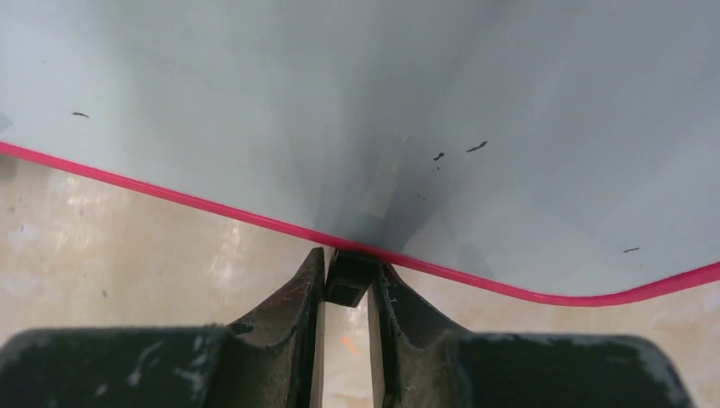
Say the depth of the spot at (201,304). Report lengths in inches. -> It's 6.4in away.
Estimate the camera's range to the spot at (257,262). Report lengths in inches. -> It's roughly 6.3in from the lens.
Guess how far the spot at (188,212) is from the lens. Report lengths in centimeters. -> About 15.2cm from the camera.
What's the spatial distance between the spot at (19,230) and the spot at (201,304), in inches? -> Somewhere around 3.1in.
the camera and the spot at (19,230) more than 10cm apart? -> Yes
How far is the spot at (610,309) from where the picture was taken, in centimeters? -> Somewhere near 17.6cm.
